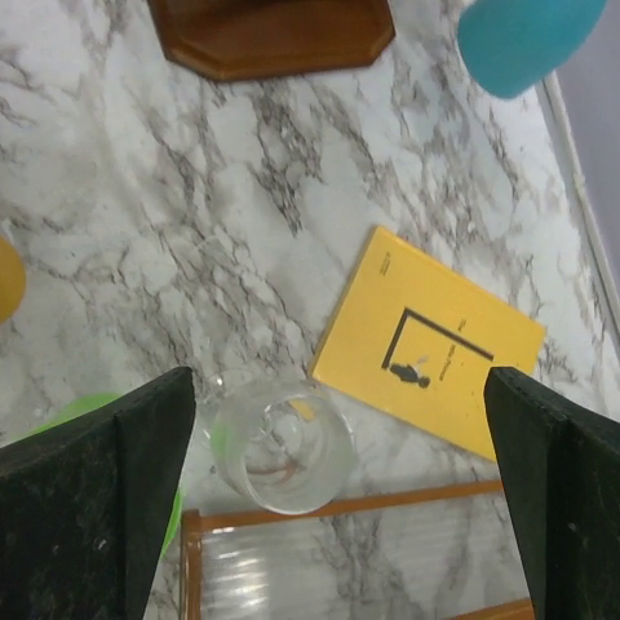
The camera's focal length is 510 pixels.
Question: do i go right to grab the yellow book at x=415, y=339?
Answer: Yes.

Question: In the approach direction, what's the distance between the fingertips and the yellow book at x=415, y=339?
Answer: 0.195 metres.

